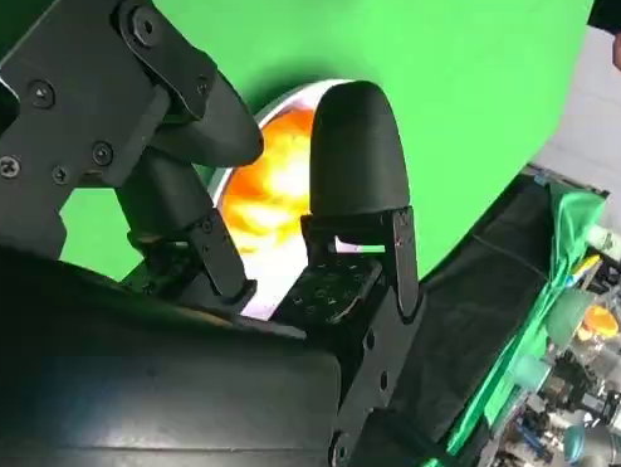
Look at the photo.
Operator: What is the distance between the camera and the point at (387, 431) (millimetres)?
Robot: Maybe 792 millimetres.
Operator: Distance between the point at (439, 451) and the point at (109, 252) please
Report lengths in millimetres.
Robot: I'd say 665 millimetres.
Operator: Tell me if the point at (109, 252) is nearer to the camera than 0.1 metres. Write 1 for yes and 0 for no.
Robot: 0
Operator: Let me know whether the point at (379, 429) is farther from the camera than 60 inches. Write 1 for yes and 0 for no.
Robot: 0
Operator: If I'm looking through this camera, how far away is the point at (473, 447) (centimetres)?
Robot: It's 88.0 centimetres away.
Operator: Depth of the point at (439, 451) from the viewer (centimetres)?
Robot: Roughly 76.3 centimetres.
